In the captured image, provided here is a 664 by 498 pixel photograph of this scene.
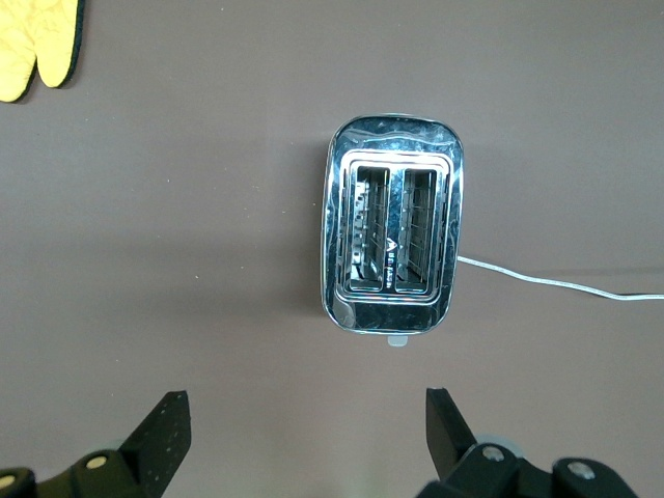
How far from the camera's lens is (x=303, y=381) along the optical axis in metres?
0.66

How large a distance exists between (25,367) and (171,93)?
1.647 feet

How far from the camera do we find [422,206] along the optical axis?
1.562 feet

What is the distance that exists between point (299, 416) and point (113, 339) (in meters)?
0.33

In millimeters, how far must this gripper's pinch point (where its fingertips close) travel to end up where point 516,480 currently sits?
87

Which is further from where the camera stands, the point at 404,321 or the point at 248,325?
the point at 248,325

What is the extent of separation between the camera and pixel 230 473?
2.246 ft

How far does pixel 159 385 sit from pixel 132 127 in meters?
0.41

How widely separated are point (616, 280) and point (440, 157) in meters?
0.43

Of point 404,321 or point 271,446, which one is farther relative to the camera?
point 271,446

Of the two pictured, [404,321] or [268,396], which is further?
[268,396]

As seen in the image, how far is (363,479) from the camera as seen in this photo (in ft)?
2.27

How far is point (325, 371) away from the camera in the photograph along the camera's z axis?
662mm

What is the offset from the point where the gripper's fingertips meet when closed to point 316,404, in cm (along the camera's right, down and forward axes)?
(-1.8, 19.7, 50.6)

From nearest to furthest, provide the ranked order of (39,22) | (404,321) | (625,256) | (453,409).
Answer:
(453,409), (404,321), (39,22), (625,256)

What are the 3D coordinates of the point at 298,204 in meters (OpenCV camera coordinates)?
(-0.056, -0.071, 0.623)

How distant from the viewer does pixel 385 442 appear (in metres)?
0.68

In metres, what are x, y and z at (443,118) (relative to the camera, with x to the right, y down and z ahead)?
(0.166, -0.201, 0.610)

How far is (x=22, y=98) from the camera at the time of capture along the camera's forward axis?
591 millimetres

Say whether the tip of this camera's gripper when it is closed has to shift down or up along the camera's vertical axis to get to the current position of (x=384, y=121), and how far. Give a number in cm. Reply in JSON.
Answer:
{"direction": "up", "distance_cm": 19.9}

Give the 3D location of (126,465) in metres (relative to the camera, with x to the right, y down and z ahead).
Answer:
(-0.056, 0.058, 0.108)

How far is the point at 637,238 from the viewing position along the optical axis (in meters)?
0.64

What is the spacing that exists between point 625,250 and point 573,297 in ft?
0.36

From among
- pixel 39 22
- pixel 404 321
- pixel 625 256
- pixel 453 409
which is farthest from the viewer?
pixel 625 256

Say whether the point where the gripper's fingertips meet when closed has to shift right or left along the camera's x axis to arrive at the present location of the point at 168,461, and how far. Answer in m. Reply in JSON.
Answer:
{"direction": "left", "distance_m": 0.045}

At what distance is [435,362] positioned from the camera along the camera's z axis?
0.66 meters

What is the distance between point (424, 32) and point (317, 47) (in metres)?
0.16
